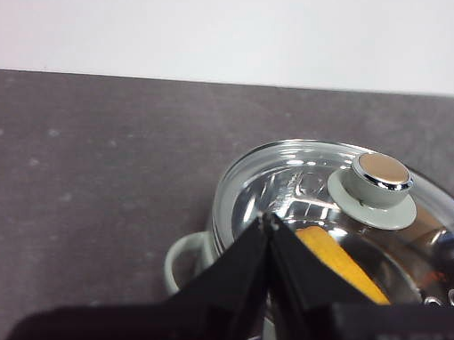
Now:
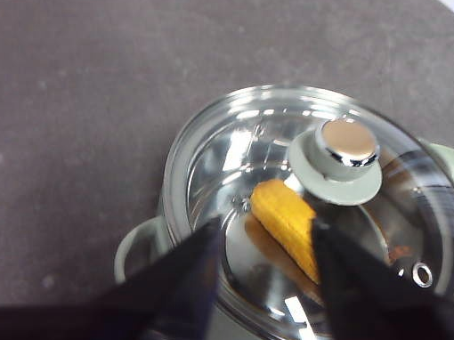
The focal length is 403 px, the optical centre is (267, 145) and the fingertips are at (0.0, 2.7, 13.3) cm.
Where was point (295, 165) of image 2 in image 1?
[333, 194]
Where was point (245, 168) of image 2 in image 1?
[287, 219]
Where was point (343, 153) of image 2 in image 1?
[378, 178]
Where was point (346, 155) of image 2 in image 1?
[382, 179]
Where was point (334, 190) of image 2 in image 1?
[371, 215]
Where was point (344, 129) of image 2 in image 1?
[379, 159]
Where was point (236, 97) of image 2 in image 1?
[280, 146]
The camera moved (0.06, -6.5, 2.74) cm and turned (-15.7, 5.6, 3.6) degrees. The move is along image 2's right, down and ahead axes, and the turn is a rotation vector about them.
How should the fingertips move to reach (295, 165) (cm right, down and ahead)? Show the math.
In image 1: (333, 194)
Lens distortion: small
With the camera's turn undone = (333, 194) rotated by (15.7, -5.6, -3.6) degrees = (293, 80)
Shift in y = 80 - 165 = -85 px
Pixels from centre = 80 - 145 = -65 px
Depth = (focal length × move down - pixels from centre × move ahead) / shift = (403 × (-6.5) - (-65) × 2.74) / (-85) = (-2619.5 - (-178.1)) / (-85) = -2441.4 / (-85) = 28.7 cm
Right of the camera = (x - centre x) × depth / focal length = (295 - 267) × 28.7 / 403 = 2.0 cm
Down from the camera = (y - centre y) × depth / focal length = (165 - 145) × 28.7 / 403 = 1.4 cm
Offset = (right, down, depth) - fingertips = (2.0, 1.4, 28.7) - (0.0, 2.7, 13.3) = (2.0, -1.3, 15.4) cm
If I closed now, would that point be between the fingertips? no
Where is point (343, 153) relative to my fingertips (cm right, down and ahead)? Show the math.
In image 1: (378, 178)
Lens distortion: small
With the camera's turn undone = (378, 178) rotated by (15.7, -5.6, -3.6) degrees = (336, 61)
Shift in y = 61 - 153 = -92 px
Pixels from centre = 61 - 145 = -84 px
Depth = (focal length × move down - pixels from centre × move ahead) / shift = (403 × (-6.5) - (-84) × 2.74) / (-92) = (-2619.5 - (-230.16)) / (-92) = -2389.34 / (-92) = 26.0 cm
Right of the camera = (x - centre x) × depth / focal length = (343 - 267) × 26.0 / 403 = 4.9 cm
Down from the camera = (y - centre y) × depth / focal length = (153 - 145) × 26.0 / 403 = 0.5 cm
Offset = (right, down, depth) - fingertips = (4.9, 0.5, 26.0) - (0.0, 2.7, 13.3) = (4.9, -2.2, 12.7) cm
If I closed now, would that point be between the fingertips? no
